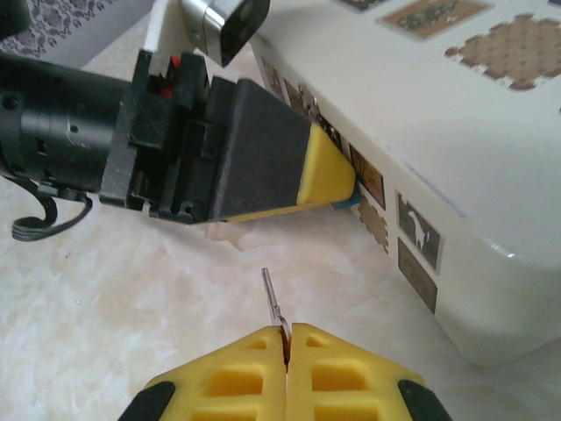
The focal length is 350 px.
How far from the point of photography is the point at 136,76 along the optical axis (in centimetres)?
12.5

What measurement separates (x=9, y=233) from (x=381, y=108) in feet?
1.276

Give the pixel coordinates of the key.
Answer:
[273,299]

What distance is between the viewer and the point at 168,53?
0.502ft

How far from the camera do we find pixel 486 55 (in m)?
0.129

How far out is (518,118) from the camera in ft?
0.348

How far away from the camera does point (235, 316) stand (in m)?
0.205

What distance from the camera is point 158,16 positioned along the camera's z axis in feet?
0.475

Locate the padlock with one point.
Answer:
(344,204)

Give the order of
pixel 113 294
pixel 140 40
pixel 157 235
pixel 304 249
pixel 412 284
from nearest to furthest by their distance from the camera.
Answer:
1. pixel 412 284
2. pixel 304 249
3. pixel 113 294
4. pixel 157 235
5. pixel 140 40

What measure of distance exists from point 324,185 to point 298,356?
0.088 m

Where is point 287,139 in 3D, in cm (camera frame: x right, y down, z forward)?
(0.3, -3.0, 14.1)

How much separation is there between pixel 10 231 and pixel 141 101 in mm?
329

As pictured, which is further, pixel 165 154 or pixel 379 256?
pixel 379 256

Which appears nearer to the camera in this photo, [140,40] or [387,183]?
[387,183]

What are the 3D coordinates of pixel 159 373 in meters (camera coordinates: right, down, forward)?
(-0.070, 0.092, 0.199)

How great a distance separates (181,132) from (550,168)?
12.3cm

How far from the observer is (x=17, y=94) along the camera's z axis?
0.450 feet

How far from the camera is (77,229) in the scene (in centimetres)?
31.2
